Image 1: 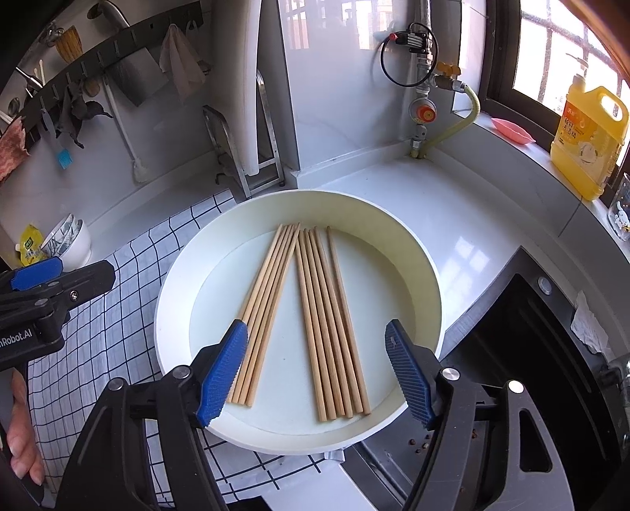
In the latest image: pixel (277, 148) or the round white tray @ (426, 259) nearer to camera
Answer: the round white tray @ (426, 259)
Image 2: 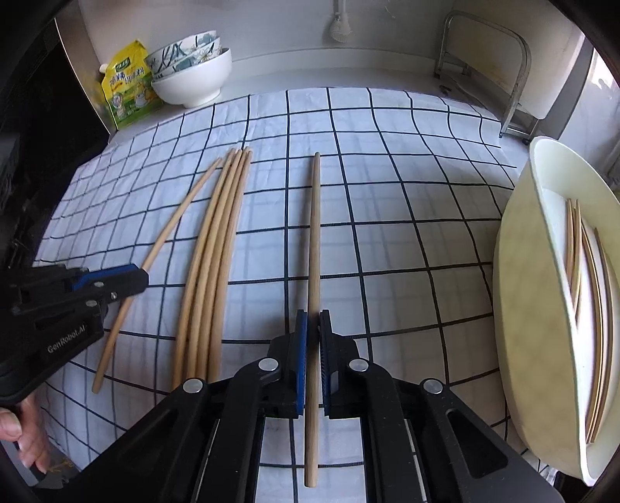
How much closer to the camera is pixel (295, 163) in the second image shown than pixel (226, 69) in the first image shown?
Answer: 5.5cm
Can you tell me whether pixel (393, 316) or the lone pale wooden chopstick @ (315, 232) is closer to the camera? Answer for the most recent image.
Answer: pixel (393, 316)
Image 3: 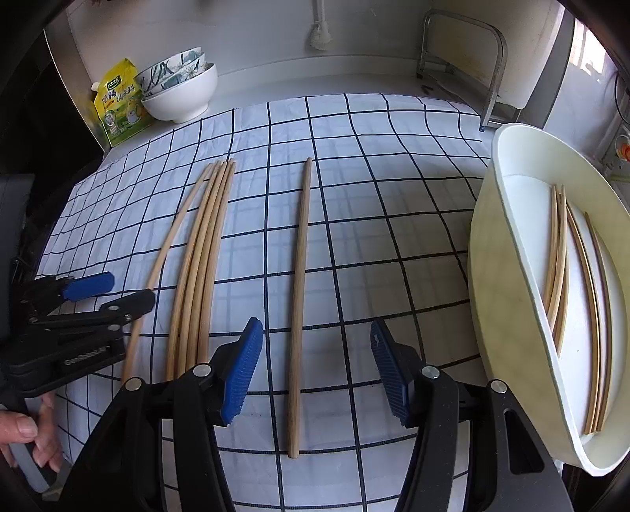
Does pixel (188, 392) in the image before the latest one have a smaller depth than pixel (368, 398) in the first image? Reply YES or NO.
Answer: YES
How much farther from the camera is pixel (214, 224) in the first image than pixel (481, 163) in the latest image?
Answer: 7.5cm
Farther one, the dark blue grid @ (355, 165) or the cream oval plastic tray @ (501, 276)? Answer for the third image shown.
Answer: the dark blue grid
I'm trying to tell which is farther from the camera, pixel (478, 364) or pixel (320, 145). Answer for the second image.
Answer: pixel (320, 145)
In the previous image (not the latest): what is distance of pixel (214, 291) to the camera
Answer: 14.6cm
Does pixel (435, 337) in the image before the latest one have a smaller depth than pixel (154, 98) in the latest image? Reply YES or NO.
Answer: YES
